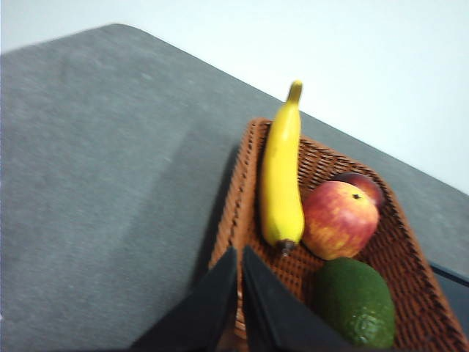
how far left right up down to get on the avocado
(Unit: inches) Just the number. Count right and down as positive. (3.1, 3.5)
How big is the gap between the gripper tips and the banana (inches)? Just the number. 8.4
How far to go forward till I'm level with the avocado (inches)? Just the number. 3.1
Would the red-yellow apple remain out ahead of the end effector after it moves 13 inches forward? No
